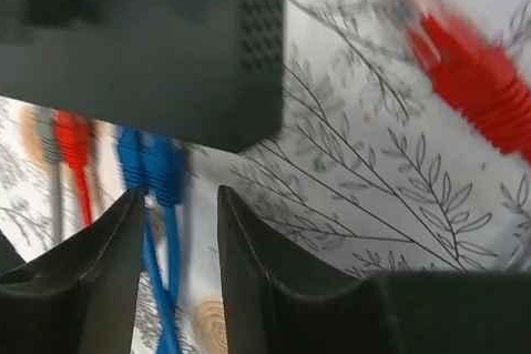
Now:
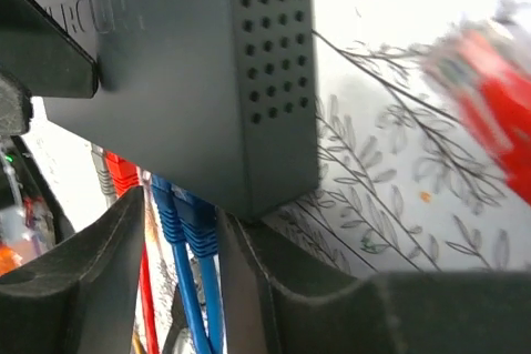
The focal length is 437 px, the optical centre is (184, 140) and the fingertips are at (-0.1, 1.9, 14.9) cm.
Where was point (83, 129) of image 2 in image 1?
[32, 88]
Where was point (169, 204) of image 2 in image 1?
[136, 160]
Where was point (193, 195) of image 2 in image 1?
[167, 143]
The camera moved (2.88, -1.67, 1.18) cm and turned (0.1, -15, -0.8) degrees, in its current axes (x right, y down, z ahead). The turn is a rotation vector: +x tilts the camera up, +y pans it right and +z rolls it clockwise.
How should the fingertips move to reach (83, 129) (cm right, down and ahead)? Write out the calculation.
In image 1: (32, 88)
Lens distortion: small
Without the rotation = (32, 88) rotated by (-0.1, 15, 0.8) degrees = (153, 90)
Disparity in x = 153 − 83 = 70 px
Pixels from centre = 153 − 184 = -31 px
Depth = (focal length × move right − pixels from centre × move ahead) ÷ disparity = (437 × 2.88 − (-31) × 1.18) ÷ 70 = (1258.56 − (-36.58)) ÷ 70 = 1295.14 ÷ 70 = 18.5 cm
Right of the camera = (x − centre x) × depth ÷ focal length = (83 − 184) × 18.5 ÷ 437 = -4.3 cm
Down from the camera = (y − centre y) × depth ÷ focal length = (129 − 140) × 18.5 ÷ 437 = -0.5 cm
From the fingertips = (right, down, depth) − fingertips = (-4.3, -0.5, 18.5) − (-0.1, 1.9, 14.9) = (-4.2, -2.4, 3.6) cm
Between the fingers? no
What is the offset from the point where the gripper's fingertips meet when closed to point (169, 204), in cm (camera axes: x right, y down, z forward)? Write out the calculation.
In image 1: (136, 160)
Lens distortion: small
Without the rotation = (136, 160) rotated by (-0.1, 15, 0.8) degrees = (251, 161)
Disparity in x = 251 − 169 = 82 px
Pixels from centre = 251 − 184 = 67 px
Depth = (focal length × move right − pixels from centre × move ahead) ÷ disparity = (437 × 2.88 − 67 × 1.18) ÷ 82 = (1258.56 − 79.06) ÷ 82 = 1179.5 ÷ 82 = 14.4 cm
Right of the camera = (x − centre x) × depth ÷ focal length = (169 − 184) × 14.4 ÷ 437 = -0.5 cm
Down from the camera = (y − centre y) × depth ÷ focal length = (204 − 140) × 14.4 ÷ 437 = 2.1 cm
From the fingertips = (right, down, depth) − fingertips = (-0.5, 2.1, 14.4) − (-0.1, 1.9, 14.9) = (-0.4, 0.2, -0.5) cm
Between the fingers? yes
